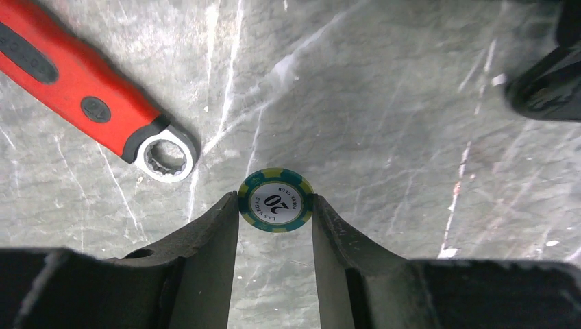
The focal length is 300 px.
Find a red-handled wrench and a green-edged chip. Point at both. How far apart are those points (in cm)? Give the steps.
Red-handled wrench: pixel (49, 62), depth ≈ 13.4 cm
Green-edged chip: pixel (275, 192), depth ≈ 14.6 cm
Offset across the image ≈ 12.0 cm
Depth offset = 14.6 - 13.4 = 1.2 cm
Straight-line distance = √(offset across the image² + depth offset²) = √(12.0² + 1.2²) = 12.1 cm
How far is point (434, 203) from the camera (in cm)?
19.8
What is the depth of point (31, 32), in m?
0.130
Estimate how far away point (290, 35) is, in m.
0.149
